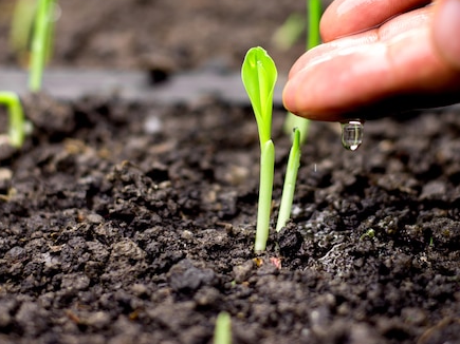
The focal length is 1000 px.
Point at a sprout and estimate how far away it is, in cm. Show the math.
Pixel: (261, 107)
Edge pixels: (259, 48), (263, 250)
Size in the image = √((263 - 259)² + (250 - 48)²) = 202 px
Actual size ≈ 4.8 cm
Distance = focal length × actual size / size in the image = 1000 × 4.8 / 202 = 23.8 cm
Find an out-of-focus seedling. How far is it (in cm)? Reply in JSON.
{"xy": [40, 31], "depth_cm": 31.0}
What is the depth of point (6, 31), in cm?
41.6
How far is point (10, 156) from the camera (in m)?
0.29
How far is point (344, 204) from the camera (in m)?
0.26
